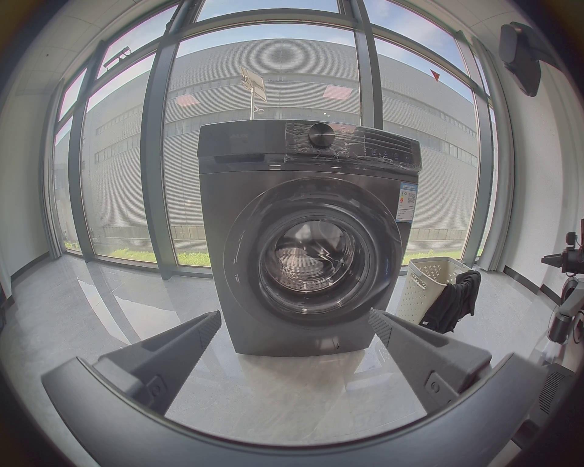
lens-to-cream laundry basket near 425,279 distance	54.2 centimetres
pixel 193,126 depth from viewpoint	82.7 centimetres
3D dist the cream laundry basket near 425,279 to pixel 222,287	79.5 centimetres
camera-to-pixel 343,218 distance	35.5 centimetres
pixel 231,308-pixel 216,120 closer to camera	pixel 231,308
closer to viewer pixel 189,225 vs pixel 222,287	pixel 222,287
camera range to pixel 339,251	42.5 centimetres
